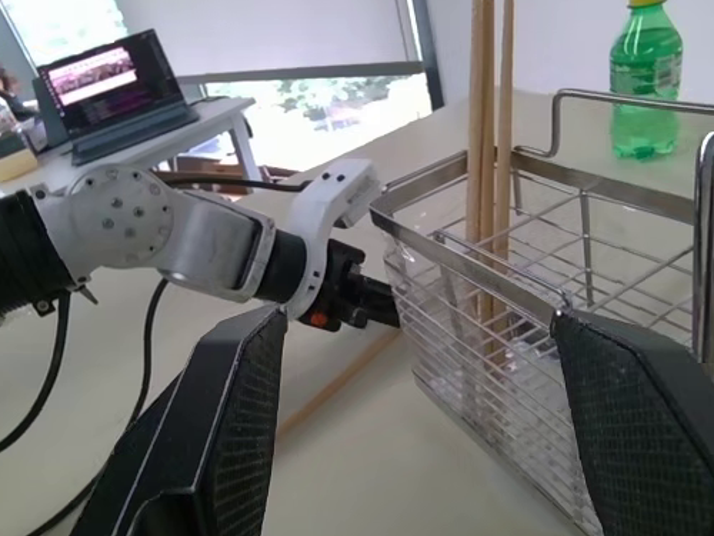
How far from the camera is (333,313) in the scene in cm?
38.5

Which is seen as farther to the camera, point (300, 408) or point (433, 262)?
point (300, 408)

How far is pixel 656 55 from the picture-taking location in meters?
0.571

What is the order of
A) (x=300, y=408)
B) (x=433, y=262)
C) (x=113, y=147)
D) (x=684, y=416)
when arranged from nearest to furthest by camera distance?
(x=684, y=416)
(x=433, y=262)
(x=300, y=408)
(x=113, y=147)

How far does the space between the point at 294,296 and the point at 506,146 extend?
15.6cm

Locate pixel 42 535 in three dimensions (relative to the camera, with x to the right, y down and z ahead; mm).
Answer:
(-210, 178, 356)

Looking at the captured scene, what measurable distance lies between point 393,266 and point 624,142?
1.465ft

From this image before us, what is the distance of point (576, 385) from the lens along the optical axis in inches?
3.69

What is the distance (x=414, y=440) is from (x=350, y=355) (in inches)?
4.11

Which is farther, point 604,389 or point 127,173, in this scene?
point 127,173

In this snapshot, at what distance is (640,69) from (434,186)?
1.258 feet

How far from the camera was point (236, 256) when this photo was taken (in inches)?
13.40

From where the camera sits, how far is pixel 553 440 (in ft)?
0.828

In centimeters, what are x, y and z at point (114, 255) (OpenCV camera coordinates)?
(-13.6, -0.7, 31.3)

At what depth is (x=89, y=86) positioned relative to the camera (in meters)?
1.377

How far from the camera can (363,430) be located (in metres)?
0.372

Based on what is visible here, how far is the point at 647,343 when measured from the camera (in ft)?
0.253

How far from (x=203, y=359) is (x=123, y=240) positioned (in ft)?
0.860

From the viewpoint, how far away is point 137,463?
0.059 m

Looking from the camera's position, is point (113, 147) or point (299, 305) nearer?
point (299, 305)

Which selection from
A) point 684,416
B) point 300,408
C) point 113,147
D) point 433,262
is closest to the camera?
point 684,416

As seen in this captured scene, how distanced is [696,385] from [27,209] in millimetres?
318

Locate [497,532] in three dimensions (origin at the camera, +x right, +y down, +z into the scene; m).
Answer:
(0.073, 0.137, 0.287)
